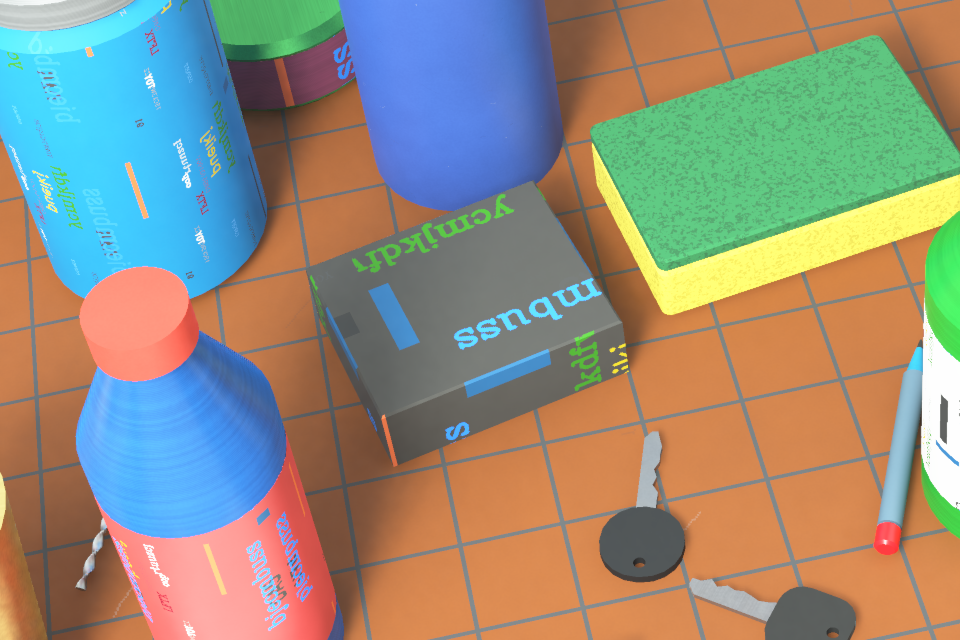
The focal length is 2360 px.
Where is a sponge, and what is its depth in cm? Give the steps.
Pixel: (775, 173)
Edge pixels: (618, 224), (936, 118)
Span in pixels = √((936 − 618)² + (224 − 118)²) = 335 px
Real span ≈ 11.8 cm
Depth = focal length × real span ÷ span in pixels = 2360 × 11.8 ÷ 335 = 83.1 cm
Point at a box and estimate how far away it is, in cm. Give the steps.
Pixel: (467, 322)
Edge pixels: (345, 369), (589, 270)
Span in pixels = √((589 − 345)² + (369 − 270)²) = 263 px
Real span ≈ 9.0 cm
Depth = focal length × real span ÷ span in pixels = 2360 × 9.0 ÷ 263 = 80.8 cm
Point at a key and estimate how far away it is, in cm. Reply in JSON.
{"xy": [786, 614], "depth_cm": 73.6}
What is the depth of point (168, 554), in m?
0.674
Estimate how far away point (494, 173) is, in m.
0.861
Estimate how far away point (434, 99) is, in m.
0.830
